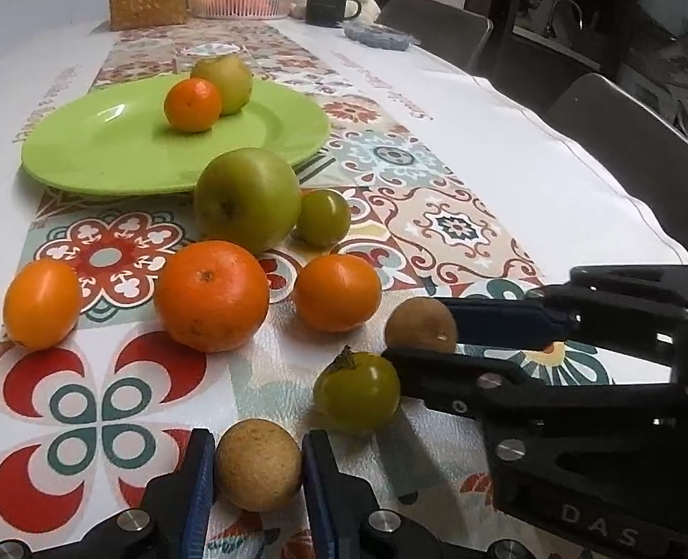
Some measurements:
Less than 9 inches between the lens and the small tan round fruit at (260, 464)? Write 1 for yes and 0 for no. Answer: 1
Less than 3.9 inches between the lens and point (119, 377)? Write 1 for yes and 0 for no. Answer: 0
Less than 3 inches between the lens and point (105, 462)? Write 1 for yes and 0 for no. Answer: 0
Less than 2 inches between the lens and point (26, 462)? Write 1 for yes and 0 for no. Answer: 0
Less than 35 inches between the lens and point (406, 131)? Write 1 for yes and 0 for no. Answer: 1
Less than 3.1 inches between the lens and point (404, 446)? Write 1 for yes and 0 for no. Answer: 0
